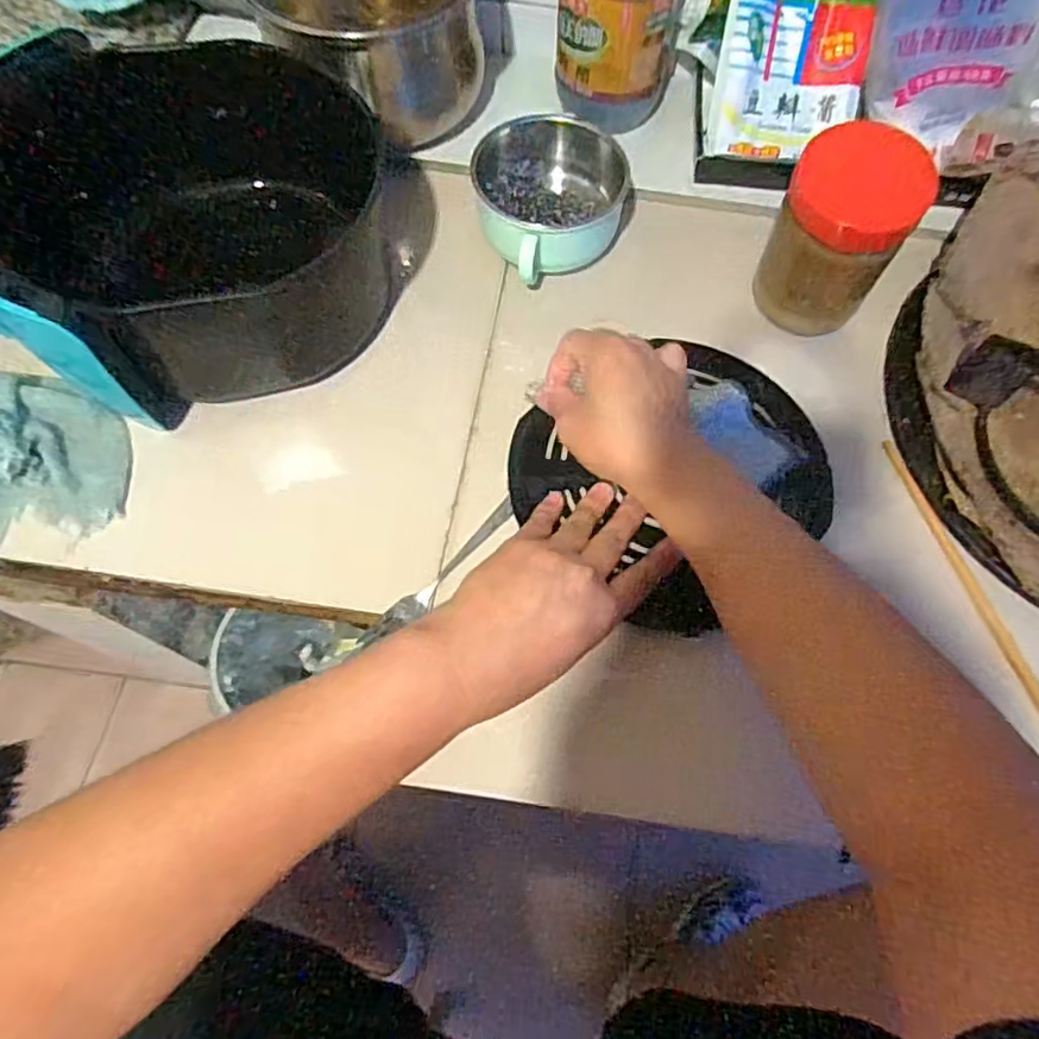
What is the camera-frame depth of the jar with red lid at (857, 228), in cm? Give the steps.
Opposite edges: (900, 129), (766, 319)
Actual span across the line of sight ≈ 15.4 cm
Apparent span = √((900 − 766)² + (319 − 129)²) = 232 px
Focal length ≈ 670 px
Distance = focal length × actual span / apparent span = 670 × 15.4 / 232 = 44.5 cm
